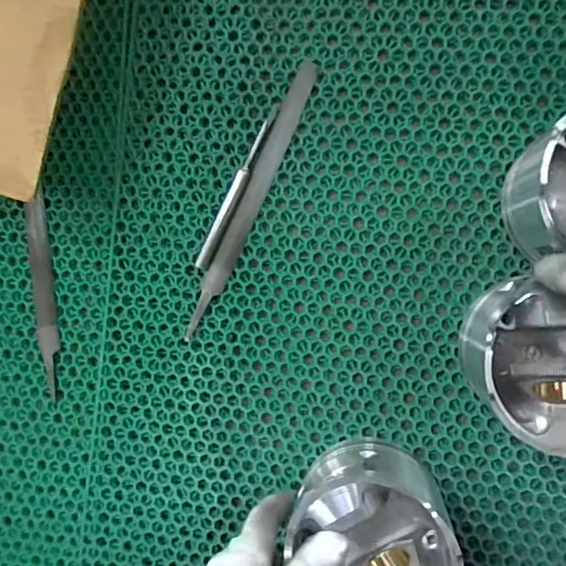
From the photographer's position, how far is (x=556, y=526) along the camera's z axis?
0.407 m

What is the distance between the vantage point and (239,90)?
44.0 centimetres

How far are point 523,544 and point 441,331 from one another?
0.173m

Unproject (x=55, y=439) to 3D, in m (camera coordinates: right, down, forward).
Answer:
(-0.199, 0.137, 0.472)

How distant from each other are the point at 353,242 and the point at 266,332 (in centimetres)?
10.2

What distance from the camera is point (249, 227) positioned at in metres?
0.439

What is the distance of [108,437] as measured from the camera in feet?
1.511

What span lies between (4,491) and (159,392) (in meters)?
0.169

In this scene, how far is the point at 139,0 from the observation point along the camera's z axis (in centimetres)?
45.1

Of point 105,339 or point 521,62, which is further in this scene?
point 105,339

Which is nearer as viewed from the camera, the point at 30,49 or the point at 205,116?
the point at 30,49

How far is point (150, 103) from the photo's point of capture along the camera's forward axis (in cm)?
45.2

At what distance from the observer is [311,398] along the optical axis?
1.435 ft

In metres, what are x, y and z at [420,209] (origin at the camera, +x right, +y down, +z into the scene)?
(0.109, -0.058, 0.421)

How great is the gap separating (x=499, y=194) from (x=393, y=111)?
10.5cm

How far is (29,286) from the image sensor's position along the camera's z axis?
1.562ft

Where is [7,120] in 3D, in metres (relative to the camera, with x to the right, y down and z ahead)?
(-0.202, -0.119, 0.393)

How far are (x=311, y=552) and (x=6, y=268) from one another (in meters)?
0.351

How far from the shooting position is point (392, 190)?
424 mm

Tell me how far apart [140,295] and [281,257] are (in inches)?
4.91
